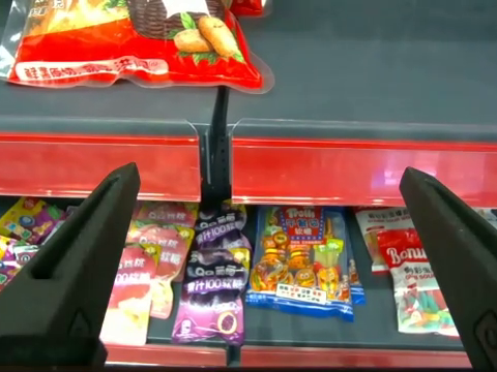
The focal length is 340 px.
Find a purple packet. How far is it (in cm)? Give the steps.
Location: (209, 316)
Edges: (207, 338), (214, 251)
Apparent span = √((214 - 207)² + (338 - 251)²) = 87 px
Actual span ≈ 15.1 cm
Distance from the camera = focal length · actual span / apparent span = 340 · 15.1 / 87 = 59.0 cm
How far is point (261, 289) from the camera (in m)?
0.58
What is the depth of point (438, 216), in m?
0.11
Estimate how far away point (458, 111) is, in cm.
22.9
